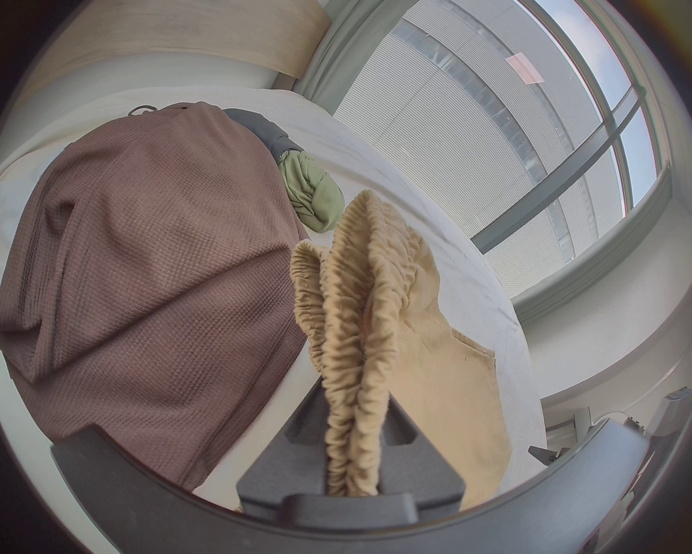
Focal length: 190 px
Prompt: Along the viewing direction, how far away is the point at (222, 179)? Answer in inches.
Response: Approximately 5 inches.

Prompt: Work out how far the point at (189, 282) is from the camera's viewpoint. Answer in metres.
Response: I'd estimate 0.09 metres.

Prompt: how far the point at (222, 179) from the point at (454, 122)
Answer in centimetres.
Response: I'd say 129 centimetres.

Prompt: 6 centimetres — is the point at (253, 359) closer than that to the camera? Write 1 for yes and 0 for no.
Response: 0

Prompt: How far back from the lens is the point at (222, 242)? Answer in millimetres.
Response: It's about 105 millimetres away.

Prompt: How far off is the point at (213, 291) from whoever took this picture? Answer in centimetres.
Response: Around 10 centimetres.

